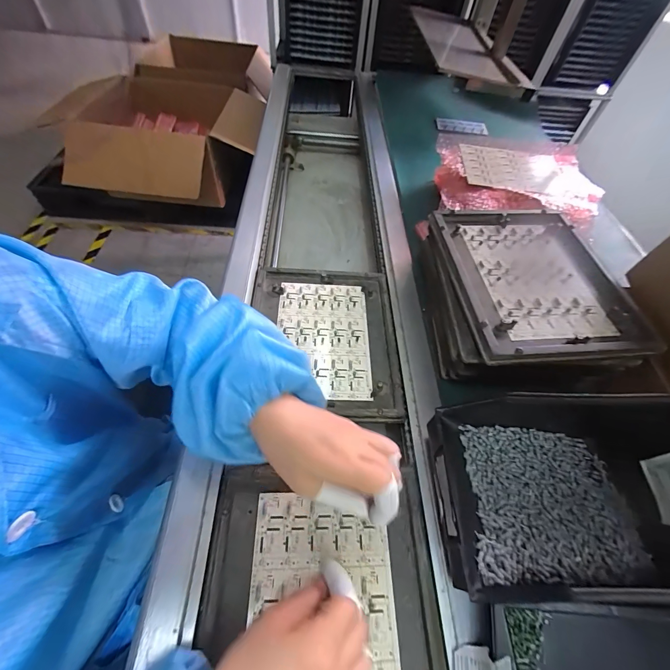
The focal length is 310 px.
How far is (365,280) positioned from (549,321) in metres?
0.257

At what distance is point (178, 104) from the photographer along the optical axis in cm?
168.7

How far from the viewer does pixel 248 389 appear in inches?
10.25

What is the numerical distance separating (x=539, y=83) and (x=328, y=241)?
1078mm

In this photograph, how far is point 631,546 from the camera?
0.960 feet

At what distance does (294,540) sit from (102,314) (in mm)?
275

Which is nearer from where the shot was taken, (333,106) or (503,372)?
(503,372)

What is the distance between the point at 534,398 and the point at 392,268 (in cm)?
32.1

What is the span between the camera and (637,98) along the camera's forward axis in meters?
1.109

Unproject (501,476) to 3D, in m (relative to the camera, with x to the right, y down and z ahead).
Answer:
(0.172, 0.146, 0.325)

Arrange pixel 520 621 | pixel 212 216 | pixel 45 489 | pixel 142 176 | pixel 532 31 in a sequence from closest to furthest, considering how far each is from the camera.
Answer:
pixel 45 489 < pixel 520 621 < pixel 532 31 < pixel 142 176 < pixel 212 216

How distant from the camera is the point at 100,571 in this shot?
318mm

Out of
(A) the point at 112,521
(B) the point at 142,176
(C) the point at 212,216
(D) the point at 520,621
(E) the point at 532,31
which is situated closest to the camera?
(D) the point at 520,621

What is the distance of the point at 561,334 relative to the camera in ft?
1.134

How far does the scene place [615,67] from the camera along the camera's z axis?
41.51 inches

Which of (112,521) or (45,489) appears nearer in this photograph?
(45,489)

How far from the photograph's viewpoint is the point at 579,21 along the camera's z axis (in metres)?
0.961

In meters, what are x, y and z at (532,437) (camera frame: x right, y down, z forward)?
(0.215, 0.112, 0.343)

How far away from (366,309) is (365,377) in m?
0.117

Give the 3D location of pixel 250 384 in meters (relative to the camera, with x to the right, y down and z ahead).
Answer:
(-0.070, 0.041, 0.260)

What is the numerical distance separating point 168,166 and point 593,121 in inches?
68.84

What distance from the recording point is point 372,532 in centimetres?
31.6

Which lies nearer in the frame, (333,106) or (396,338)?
(396,338)
